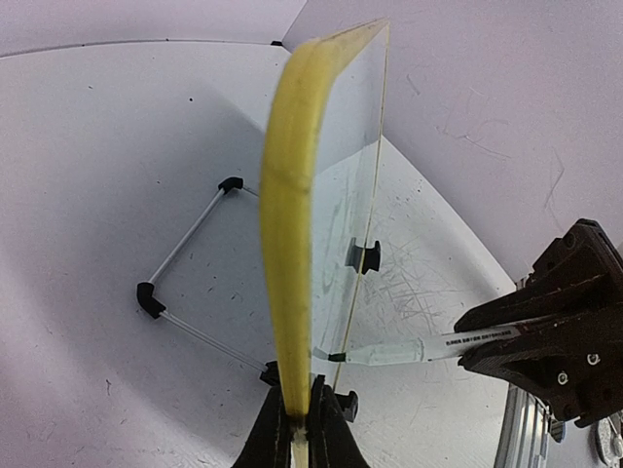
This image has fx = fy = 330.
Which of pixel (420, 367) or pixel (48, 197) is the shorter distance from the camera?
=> Pixel (48, 197).
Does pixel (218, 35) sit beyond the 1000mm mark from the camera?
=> No.
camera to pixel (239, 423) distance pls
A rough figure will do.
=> 184mm.
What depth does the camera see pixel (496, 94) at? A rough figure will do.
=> 497mm.
